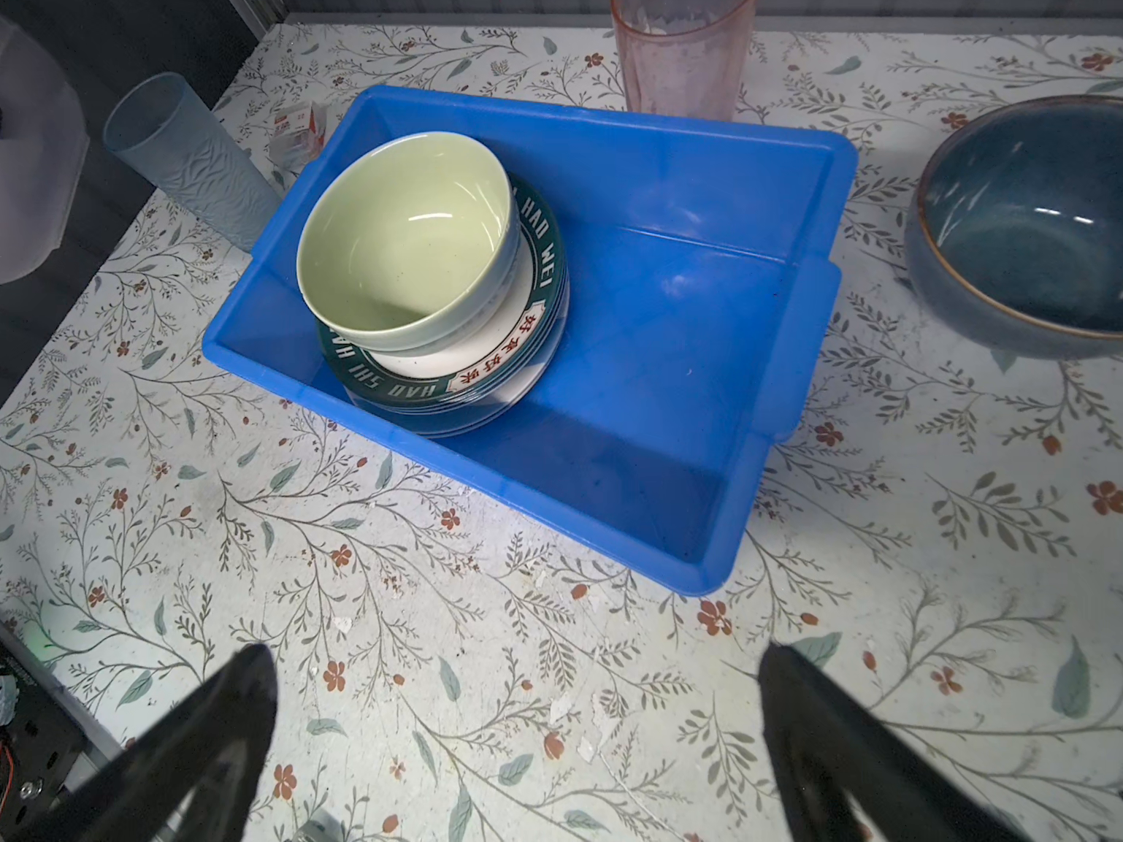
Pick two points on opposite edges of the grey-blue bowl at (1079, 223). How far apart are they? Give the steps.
Real span: about 14.1 cm
Edges: (1076, 96), (1076, 358)
Span in pixels = 358 - 96 = 262 px
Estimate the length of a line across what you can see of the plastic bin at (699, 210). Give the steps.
Real span: about 23.7 cm
Edges: (455, 478), (634, 114)
Span in pixels = sqrt((634 - 455)^2 + (478 - 114)^2) = 406 px
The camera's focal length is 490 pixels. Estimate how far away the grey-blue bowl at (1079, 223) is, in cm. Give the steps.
Distance = focal length * real span / span in pixels = 490 * 14.1 / 262 = 26.4 cm
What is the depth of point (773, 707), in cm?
9.0
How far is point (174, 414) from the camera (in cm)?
46.6
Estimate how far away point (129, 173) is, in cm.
63.8
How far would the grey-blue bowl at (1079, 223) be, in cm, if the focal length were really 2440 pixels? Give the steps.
Distance = focal length * real span / span in pixels = 2440 * 14.1 / 262 = 131.3 cm
